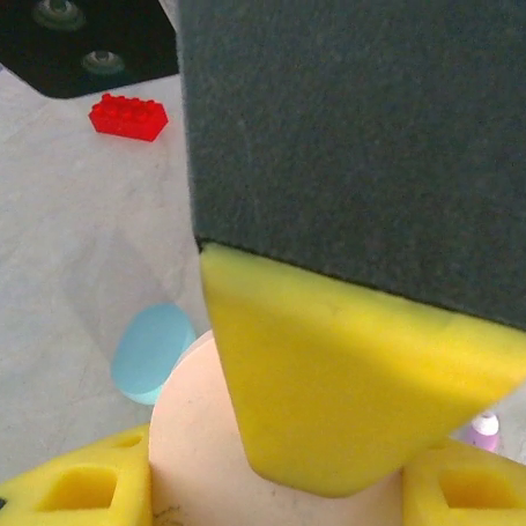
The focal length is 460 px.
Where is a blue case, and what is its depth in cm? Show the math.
Pixel: (153, 350)
Opposite edges: (123, 392), (178, 307)
Apparent size = √((178 − 123)² + (392 − 307)²) = 101 px
True size ≈ 5.8 cm
Depth = focal length × true size / apparent size = 460 × 5.8 / 101 = 26.4 cm
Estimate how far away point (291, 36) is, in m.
0.035
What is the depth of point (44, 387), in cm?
28.4
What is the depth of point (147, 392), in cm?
24.8
